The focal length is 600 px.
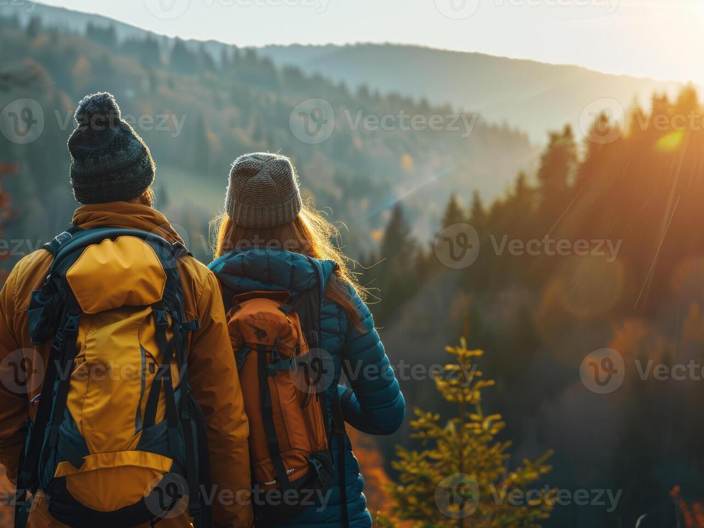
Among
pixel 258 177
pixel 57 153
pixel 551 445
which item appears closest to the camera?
pixel 258 177

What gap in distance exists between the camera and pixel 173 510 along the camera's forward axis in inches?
66.4

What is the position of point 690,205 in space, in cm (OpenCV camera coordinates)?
(579, -100, 1037)

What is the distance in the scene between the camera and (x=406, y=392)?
20326mm

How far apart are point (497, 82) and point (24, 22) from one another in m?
52.0

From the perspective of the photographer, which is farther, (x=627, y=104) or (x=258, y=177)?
(x=627, y=104)

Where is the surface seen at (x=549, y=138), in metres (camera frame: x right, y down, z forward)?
(5.34, -3.40, 16.38)

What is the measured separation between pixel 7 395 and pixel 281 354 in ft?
3.01

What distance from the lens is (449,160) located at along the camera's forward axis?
71.0m

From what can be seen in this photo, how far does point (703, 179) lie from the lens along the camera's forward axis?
34.7 feet

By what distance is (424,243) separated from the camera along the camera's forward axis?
2822cm

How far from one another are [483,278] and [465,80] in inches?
2665

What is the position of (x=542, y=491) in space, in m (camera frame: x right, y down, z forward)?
(2.11, 2.53, 6.72)

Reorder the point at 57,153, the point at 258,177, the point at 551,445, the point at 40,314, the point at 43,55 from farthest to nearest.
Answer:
the point at 43,55 > the point at 57,153 > the point at 551,445 > the point at 258,177 > the point at 40,314

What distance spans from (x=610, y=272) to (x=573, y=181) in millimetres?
3315

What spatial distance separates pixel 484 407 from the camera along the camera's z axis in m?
14.6

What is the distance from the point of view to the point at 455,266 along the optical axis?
1980 centimetres

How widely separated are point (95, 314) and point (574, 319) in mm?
12824

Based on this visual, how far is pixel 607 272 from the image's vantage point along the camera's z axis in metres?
12.5

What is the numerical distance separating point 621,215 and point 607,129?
102 inches

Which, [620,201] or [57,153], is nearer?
[620,201]

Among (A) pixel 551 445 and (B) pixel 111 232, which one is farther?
(A) pixel 551 445

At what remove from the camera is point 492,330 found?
15.2m
